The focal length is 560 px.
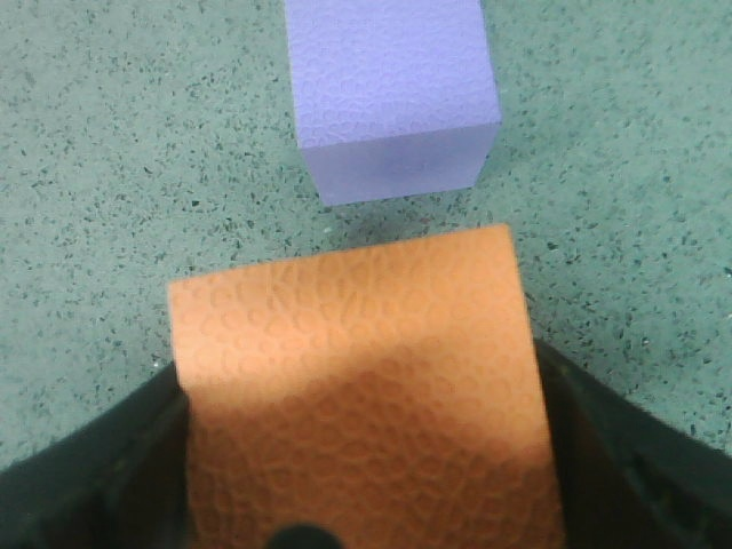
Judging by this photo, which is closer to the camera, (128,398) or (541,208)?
(128,398)

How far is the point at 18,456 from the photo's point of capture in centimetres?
21.0

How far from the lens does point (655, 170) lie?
0.722 feet

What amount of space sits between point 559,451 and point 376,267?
1.69 inches

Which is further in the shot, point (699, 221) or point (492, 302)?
point (699, 221)

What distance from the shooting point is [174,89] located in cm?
24.0

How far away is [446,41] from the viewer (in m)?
0.172

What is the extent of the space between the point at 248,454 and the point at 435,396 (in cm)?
3.1

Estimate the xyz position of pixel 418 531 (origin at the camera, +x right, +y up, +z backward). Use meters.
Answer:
(0.008, -0.044, -0.088)

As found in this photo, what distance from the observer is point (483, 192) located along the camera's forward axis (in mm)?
222

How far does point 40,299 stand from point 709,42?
0.945 feet

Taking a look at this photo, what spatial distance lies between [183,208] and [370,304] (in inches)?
6.11

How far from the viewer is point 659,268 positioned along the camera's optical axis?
21.2 centimetres

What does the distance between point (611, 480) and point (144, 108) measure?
225 mm

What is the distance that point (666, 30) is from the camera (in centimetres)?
23.3

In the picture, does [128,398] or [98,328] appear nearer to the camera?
[128,398]

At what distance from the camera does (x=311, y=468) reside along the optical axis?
0.293ft

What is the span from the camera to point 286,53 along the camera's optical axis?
0.792ft

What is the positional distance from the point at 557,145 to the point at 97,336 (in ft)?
0.640

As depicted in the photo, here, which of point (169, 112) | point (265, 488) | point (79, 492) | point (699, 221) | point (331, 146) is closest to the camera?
point (79, 492)

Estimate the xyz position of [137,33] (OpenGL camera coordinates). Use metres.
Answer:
(-0.100, 0.094, -0.248)

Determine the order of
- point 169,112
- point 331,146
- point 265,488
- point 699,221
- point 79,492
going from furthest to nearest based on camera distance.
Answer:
point 169,112 > point 699,221 > point 331,146 > point 265,488 > point 79,492

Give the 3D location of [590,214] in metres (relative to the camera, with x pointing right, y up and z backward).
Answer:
(0.086, 0.013, -0.218)
